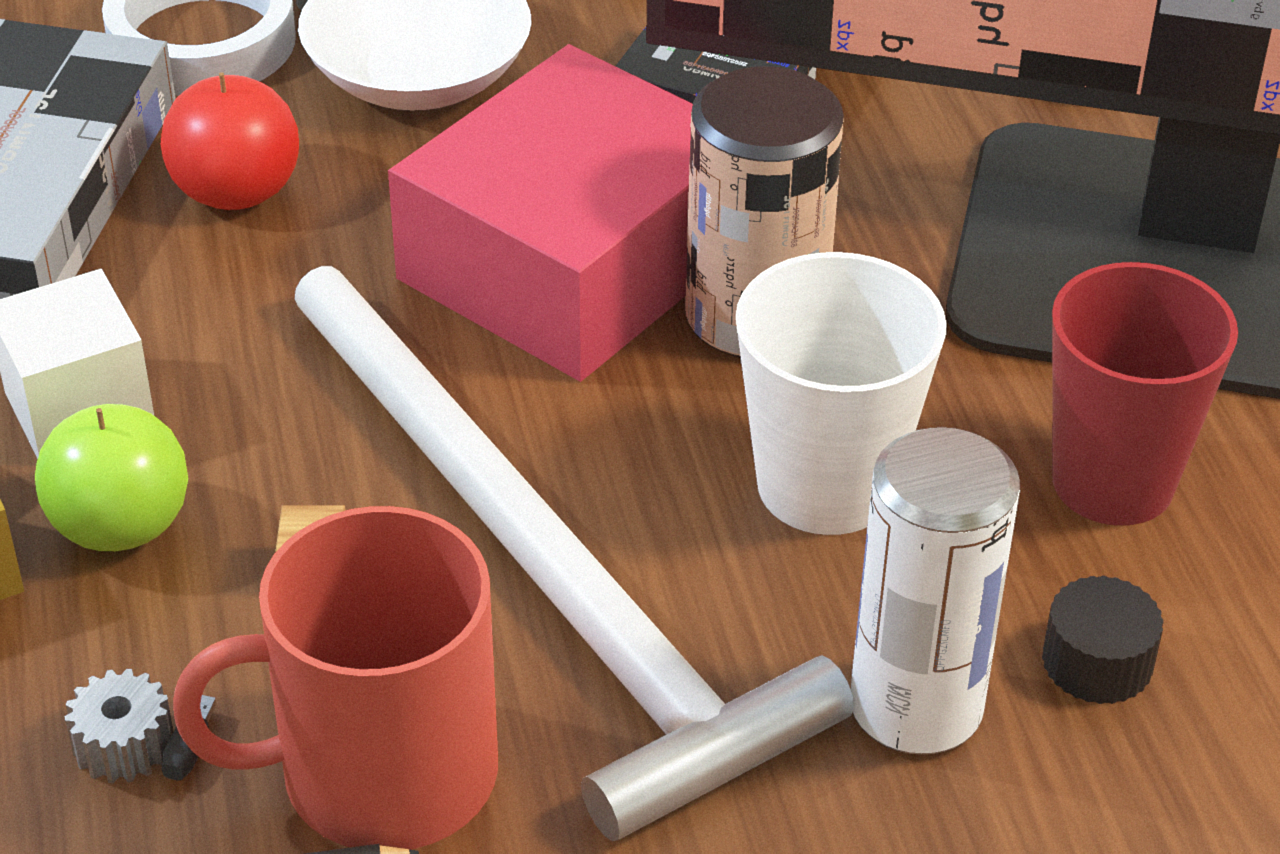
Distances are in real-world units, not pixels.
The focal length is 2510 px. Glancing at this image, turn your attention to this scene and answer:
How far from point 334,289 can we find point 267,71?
0.678 feet

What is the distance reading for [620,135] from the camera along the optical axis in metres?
1.163

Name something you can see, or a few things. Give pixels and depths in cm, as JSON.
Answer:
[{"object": "can", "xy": [932, 588], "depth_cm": 91.5}, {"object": "cap", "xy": [1102, 639], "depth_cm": 99.4}]

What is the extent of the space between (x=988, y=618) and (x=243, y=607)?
31.0 cm

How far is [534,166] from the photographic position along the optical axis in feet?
3.758

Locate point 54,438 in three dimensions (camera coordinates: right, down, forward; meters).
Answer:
(-0.241, 0.005, 1.036)

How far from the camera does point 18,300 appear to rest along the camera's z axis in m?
1.096

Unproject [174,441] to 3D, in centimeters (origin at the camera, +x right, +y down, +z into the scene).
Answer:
(-19.4, 0.6, 104.8)

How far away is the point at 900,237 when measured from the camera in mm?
1215

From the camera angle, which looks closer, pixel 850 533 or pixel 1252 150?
pixel 850 533

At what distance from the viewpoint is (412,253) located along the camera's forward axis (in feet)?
3.832

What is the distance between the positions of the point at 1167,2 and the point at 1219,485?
21.2cm

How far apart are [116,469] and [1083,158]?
1.671 feet

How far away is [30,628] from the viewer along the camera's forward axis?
3.376 ft

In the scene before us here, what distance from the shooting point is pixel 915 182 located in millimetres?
1246

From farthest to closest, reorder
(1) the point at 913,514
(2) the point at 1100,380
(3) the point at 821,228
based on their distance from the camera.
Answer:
(3) the point at 821,228
(2) the point at 1100,380
(1) the point at 913,514

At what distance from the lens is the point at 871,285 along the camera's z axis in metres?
1.060

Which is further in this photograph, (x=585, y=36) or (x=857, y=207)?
(x=585, y=36)
